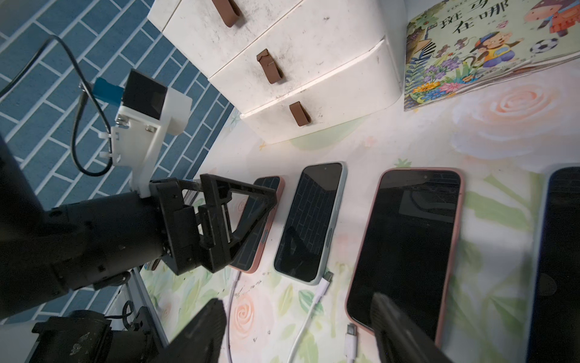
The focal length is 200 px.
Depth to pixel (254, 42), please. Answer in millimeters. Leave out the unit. 254
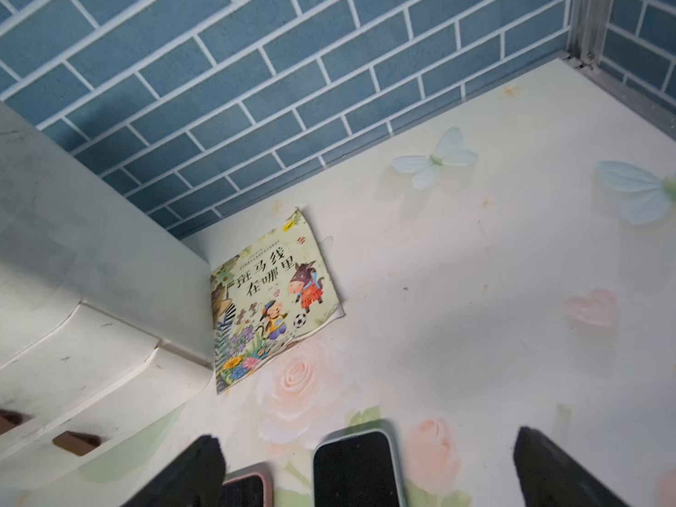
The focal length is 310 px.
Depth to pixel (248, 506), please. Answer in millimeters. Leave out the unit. 268
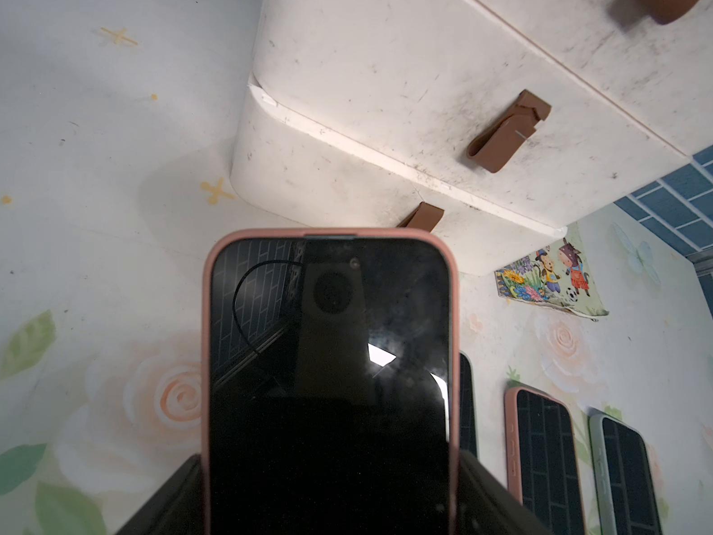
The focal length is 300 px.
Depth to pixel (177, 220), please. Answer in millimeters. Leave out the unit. 191
